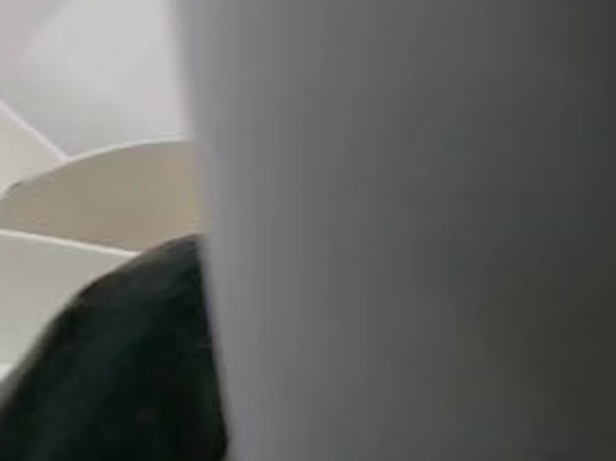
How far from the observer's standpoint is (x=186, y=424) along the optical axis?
0.226 ft

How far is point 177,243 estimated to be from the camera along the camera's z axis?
0.268ft

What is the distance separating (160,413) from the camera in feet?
0.221

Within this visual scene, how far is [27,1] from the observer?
23.9 centimetres

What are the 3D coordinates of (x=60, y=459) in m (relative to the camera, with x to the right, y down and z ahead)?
(-0.016, 0.015, 0.063)

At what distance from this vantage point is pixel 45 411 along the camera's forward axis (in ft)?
0.213

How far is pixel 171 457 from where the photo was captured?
2.65 inches

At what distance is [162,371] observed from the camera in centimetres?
6.9

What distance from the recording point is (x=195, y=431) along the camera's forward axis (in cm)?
6.9

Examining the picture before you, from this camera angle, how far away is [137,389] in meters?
0.067
